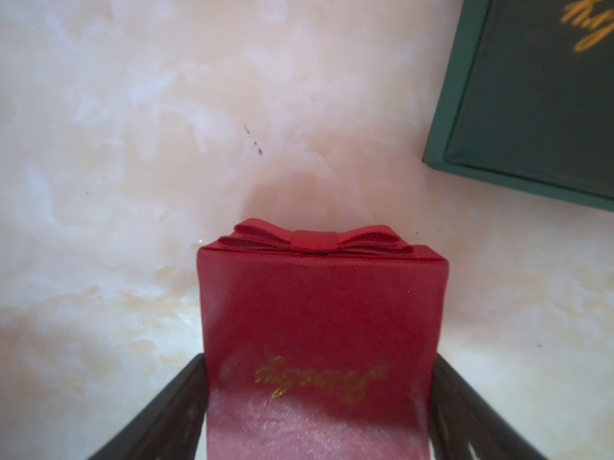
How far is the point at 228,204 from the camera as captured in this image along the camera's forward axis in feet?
0.398

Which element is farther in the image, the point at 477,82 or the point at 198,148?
the point at 198,148

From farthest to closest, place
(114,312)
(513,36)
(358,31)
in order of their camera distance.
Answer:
(114,312) > (358,31) > (513,36)

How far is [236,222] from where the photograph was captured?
122mm

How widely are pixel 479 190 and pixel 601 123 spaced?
4.2 cm

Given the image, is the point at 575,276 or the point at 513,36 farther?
the point at 575,276

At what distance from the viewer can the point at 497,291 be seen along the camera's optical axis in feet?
0.389

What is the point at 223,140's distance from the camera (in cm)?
11.7

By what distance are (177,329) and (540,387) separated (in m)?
0.180

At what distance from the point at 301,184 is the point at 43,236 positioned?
0.428ft

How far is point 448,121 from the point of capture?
3.27 inches

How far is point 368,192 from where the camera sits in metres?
0.116

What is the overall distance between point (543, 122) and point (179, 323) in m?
0.166

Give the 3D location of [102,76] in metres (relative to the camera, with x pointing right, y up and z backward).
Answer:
(-0.093, 0.065, -0.117)

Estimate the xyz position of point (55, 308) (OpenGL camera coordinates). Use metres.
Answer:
(-0.129, -0.037, -0.136)

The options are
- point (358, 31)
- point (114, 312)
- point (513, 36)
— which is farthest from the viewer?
point (114, 312)

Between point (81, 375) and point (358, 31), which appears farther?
point (81, 375)

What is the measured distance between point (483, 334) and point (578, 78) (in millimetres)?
101

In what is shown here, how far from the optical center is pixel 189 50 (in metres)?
0.113

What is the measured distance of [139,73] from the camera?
0.380 ft

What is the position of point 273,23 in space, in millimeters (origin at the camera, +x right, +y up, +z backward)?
(-15, 83, -109)

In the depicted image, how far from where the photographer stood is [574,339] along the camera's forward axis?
0.392 feet

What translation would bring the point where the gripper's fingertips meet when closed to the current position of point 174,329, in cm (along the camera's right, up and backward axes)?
(-7.0, 0.1, -3.6)

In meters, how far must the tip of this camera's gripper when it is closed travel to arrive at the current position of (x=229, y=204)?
0.075

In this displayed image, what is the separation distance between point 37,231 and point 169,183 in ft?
0.239

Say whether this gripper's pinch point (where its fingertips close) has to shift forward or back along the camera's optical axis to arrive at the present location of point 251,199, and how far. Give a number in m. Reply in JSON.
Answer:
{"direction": "forward", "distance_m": 0.024}

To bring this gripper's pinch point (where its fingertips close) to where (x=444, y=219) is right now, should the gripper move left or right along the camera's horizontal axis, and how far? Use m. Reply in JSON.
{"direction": "right", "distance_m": 0.059}
